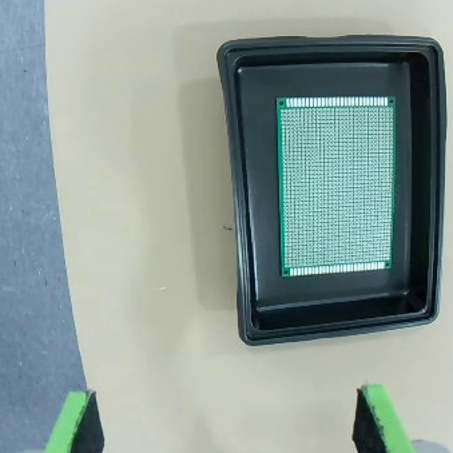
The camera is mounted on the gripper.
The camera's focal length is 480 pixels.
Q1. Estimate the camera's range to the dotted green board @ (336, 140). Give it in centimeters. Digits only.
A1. 30.3

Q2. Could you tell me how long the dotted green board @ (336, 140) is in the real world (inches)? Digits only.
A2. 4.7

